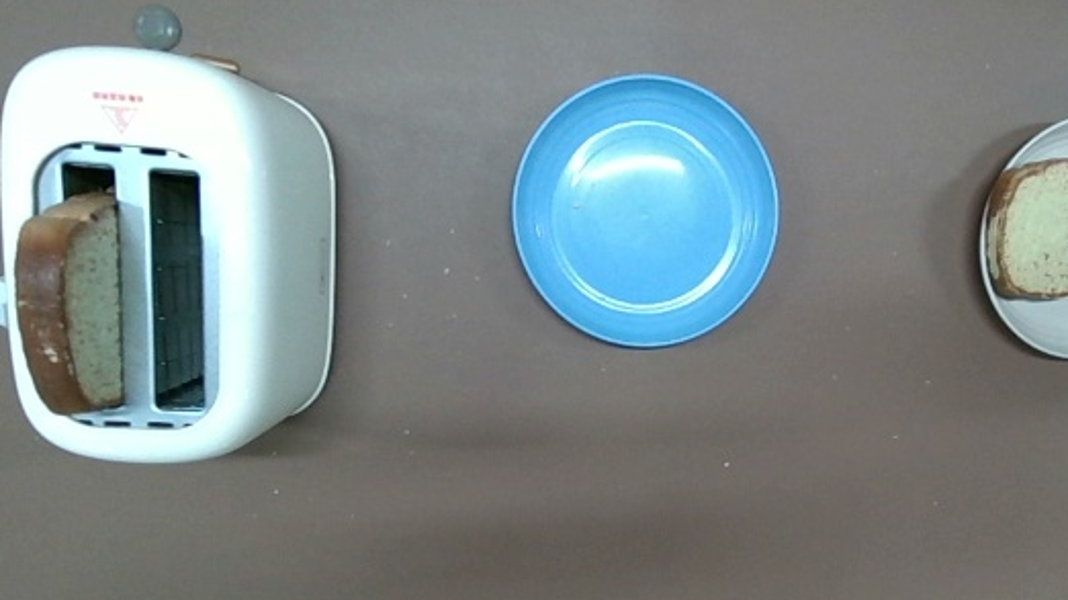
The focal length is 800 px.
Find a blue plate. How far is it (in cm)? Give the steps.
Position in the image: (645, 207)
Endpoints: (644, 76), (644, 345)
Apparent size = 345 - 76 = 269 px
Actual size ≈ 19.7 cm
Depth = focal length * actual size / apparent size = 800 * 19.7 / 269 = 58.6 cm
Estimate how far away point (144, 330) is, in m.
0.427
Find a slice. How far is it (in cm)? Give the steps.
Position in the image: (1062, 213)
Endpoints: (1063, 158), (1063, 295)
Apparent size = 295 - 158 = 137 px
Actual size ≈ 10.8 cm
Depth = focal length * actual size / apparent size = 800 * 10.8 / 137 = 63.1 cm
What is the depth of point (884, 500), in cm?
68.3
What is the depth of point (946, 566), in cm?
70.3
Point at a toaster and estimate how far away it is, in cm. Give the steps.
Position in the image: (217, 166)
Endpoints: (167, 52), (167, 461)
Apparent size = 461 - 52 = 409 px
Actual size ≈ 21.8 cm
Depth = focal length * actual size / apparent size = 800 * 21.8 / 409 = 42.6 cm
